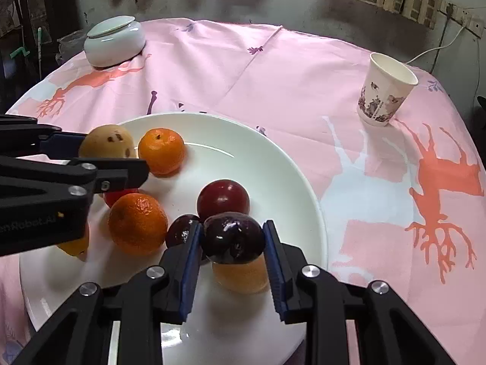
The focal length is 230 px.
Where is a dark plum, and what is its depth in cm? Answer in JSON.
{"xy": [233, 238], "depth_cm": 10.1}
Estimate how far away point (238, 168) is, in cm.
21.2
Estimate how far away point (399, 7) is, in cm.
48.5
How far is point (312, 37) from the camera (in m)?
0.447
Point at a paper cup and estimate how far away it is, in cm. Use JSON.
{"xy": [390, 82], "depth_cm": 21.4}
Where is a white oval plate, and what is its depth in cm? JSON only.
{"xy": [231, 341], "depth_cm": 12.5}
